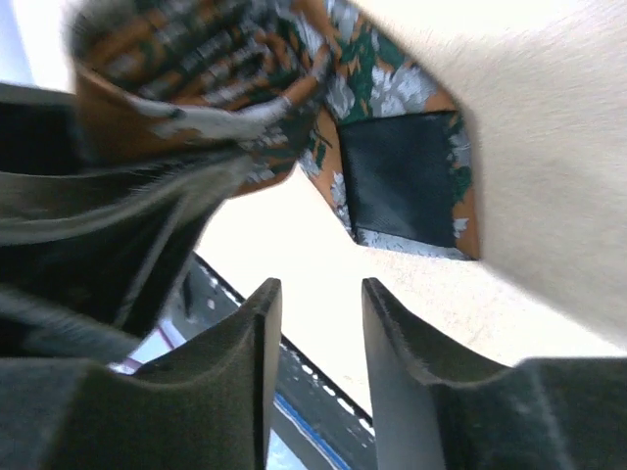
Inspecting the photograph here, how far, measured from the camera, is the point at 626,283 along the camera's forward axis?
0.120 metres

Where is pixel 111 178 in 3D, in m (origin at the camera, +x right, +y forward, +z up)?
(-0.053, 0.113, 0.015)

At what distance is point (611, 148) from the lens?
11.1cm

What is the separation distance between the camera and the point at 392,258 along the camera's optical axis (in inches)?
7.39

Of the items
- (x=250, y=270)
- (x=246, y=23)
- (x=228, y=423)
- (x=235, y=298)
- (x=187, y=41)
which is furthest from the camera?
(x=235, y=298)

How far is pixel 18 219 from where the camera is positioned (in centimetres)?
7.9

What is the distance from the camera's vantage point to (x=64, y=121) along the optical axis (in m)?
0.135

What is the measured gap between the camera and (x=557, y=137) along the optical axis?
0.392 ft

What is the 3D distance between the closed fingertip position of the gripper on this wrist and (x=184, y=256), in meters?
0.050

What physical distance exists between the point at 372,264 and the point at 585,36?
0.396 feet

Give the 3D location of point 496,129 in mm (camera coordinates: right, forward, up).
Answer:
(58, 132, 33)

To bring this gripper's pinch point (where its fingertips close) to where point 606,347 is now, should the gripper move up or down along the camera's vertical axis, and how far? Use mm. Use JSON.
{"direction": "down", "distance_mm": 18}

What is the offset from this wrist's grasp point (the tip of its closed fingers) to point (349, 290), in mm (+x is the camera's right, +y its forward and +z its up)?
(16, 71, -11)

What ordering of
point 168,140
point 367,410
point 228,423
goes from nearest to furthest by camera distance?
point 228,423 → point 168,140 → point 367,410

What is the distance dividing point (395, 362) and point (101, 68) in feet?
0.383

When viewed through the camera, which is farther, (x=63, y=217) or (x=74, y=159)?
(x=74, y=159)

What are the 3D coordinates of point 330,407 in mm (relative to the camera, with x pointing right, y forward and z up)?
(11, 279, -114)

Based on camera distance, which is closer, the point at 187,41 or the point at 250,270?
the point at 187,41

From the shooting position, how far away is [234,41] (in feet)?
0.539

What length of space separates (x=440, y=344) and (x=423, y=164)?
0.269 ft

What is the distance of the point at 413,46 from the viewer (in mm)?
142

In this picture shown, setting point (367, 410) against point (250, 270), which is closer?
point (367, 410)

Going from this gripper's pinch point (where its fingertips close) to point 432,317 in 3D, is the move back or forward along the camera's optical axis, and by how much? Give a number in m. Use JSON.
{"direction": "forward", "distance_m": 0.034}

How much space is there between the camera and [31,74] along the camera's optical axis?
21.41 inches

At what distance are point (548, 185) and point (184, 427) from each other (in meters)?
0.120

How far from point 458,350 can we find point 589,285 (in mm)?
73

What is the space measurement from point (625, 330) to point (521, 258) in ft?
0.120
